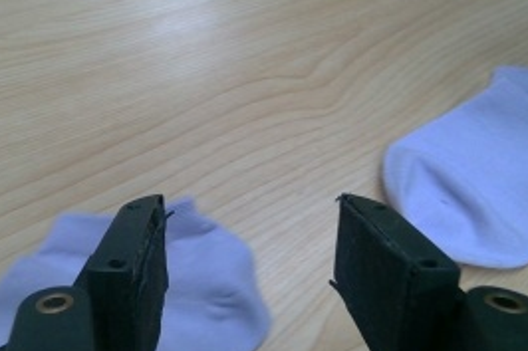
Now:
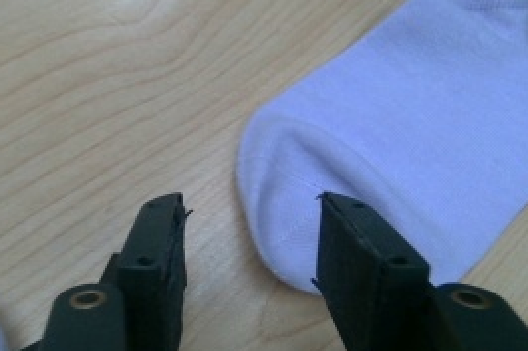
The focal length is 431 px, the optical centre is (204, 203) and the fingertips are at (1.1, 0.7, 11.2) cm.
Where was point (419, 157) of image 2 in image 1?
[500, 186]
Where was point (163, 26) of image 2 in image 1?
[322, 82]
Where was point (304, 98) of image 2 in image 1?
[422, 139]
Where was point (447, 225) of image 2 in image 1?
[521, 229]
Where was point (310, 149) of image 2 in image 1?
[431, 171]
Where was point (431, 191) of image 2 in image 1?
[509, 208]
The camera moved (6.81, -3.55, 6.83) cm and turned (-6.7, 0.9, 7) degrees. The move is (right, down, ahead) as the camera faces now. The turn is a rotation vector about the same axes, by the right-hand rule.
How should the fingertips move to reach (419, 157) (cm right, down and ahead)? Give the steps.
Same point in image 1: (500, 186)
Lens distortion: small
With the camera's turn undone = (500, 186) rotated by (6.7, -0.9, -7) degrees = (488, 100)
Disparity in x = 488 - 419 = 69 px
Pixels from centre = 488 - 204 = 284 px
Depth = (focal length * move right - pixels from centre * move ahead) / disparity = (431 * 6.81 - 284 * 6.83) / 69 = (2935.11 - 1939.72) / 69 = 995.39 / 69 = 14.4 cm
Right of the camera = (x - centre x) * depth / focal length = (419 - 204) * 14.4 / 431 = 7.2 cm
Down from the camera = (y - centre y) * depth / focal length = (157 - 203) * 14.4 / 431 = -1.5 cm
From the fingertips = (right, down, depth) - fingertips = (7.2, -1.5, 14.4) - (1.1, 0.7, 11.2) = (6.1, -2.2, 3.2) cm
Between the fingers? no
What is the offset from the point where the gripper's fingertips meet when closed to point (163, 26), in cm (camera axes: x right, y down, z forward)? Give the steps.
Same point in image 1: (322, 82)
Lens distortion: small
With the camera's turn undone = (322, 82) rotated by (6.7, -0.9, -7) degrees = (300, 12)
Disparity in x = 300 - 163 = 137 px
Pixels from centre = 300 - 204 = 96 px
Depth = (focal length * move right - pixels from centre * move ahead) / disparity = (431 * 6.81 - 96 * 6.83) / 137 = (2935.11 - 655.68) / 137 = 2279.43 / 137 = 16.6 cm
Right of the camera = (x - centre x) * depth / focal length = (163 - 204) * 16.6 / 431 = -1.6 cm
Down from the camera = (y - centre y) * depth / focal length = (26 - 203) * 16.6 / 431 = -6.8 cm
From the fingertips = (right, down, depth) - fingertips = (-1.6, -6.8, 16.6) - (1.1, 0.7, 11.2) = (-2.7, -7.5, 5.4) cm
Between the fingers? no
